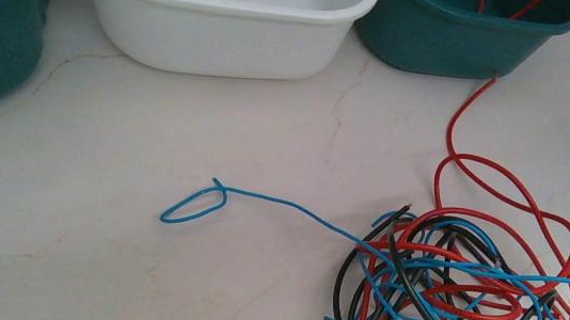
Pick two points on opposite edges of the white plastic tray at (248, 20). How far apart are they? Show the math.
Real size ≈ 13.2 cm
Opposite edges: (100, 20), (353, 20)
Size in pixels = 353 - 100 = 253 px
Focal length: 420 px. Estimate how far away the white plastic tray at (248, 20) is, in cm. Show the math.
Distance from the camera = focal length · real size / size in pixels = 420 · 13.2 / 253 = 21.9 cm
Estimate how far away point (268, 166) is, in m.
0.240
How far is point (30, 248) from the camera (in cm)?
18.4
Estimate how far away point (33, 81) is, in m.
0.216
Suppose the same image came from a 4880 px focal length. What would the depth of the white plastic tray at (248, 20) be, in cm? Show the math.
Distance from the camera = focal length · real size / size in pixels = 4880 · 13.2 / 253 = 254.6 cm
